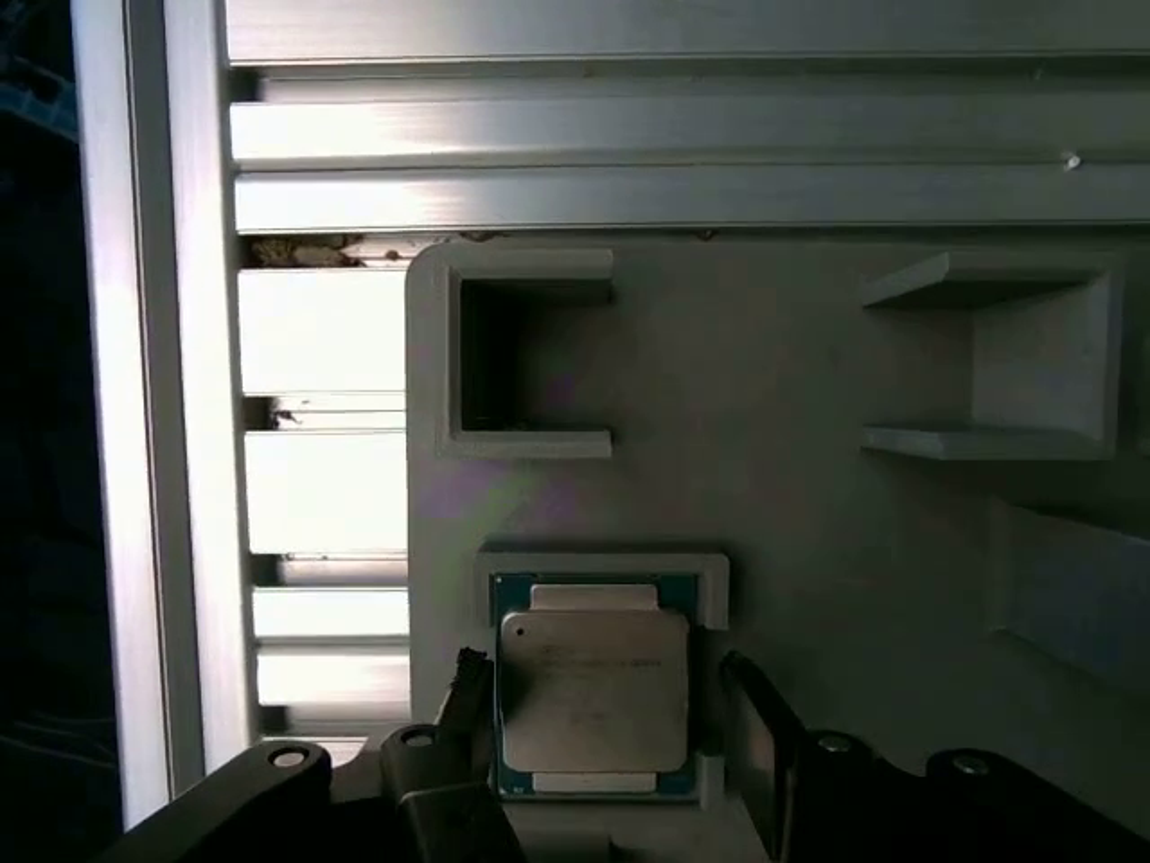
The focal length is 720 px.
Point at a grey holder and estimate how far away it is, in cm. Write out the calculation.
Position in the image: (1044, 310)
Edges: (990, 252), (990, 459)
Apparent size = 459 - 252 = 207 px
Actual size ≈ 3.8 cm
Depth = focal length · actual size / apparent size = 720 · 3.8 / 207 = 13.2 cm
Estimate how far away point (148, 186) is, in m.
0.17
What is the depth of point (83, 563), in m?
1.04
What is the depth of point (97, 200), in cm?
17.3
